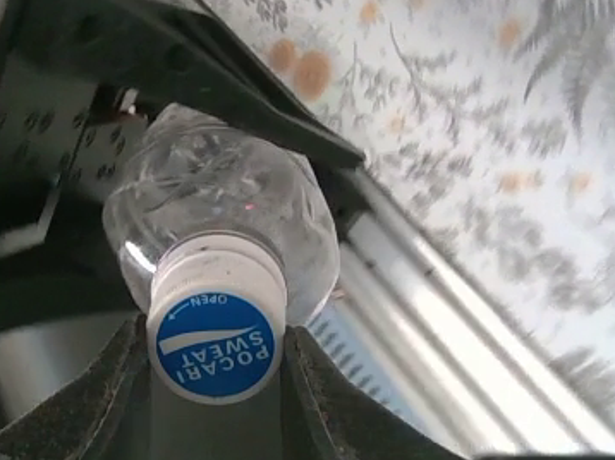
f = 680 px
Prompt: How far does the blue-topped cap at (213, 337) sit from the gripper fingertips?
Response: 1.7 cm.

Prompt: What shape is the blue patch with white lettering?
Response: The blue patch is round.

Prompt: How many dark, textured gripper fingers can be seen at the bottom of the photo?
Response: There are two gripper fingers.

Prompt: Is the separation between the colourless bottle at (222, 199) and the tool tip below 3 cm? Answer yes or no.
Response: No.

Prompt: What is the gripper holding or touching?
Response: It is gripping the cap of a clear plastic bottle.

